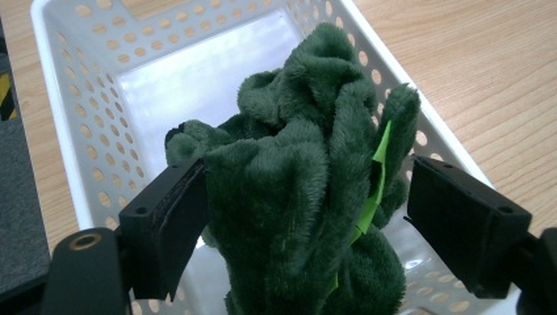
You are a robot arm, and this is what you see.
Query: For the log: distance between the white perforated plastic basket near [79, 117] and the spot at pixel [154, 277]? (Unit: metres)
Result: 0.131
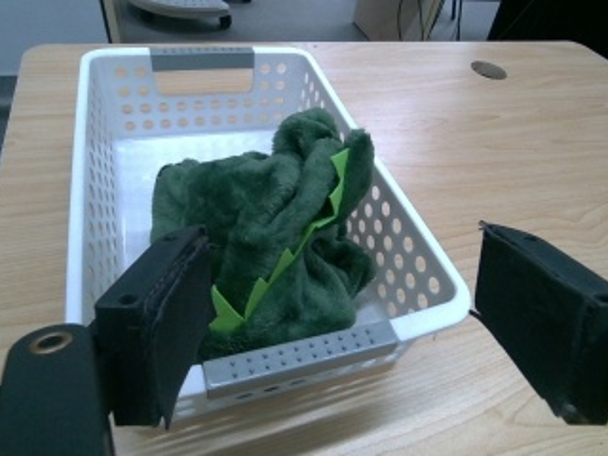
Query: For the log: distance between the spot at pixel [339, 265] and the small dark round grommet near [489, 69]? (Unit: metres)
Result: 0.443
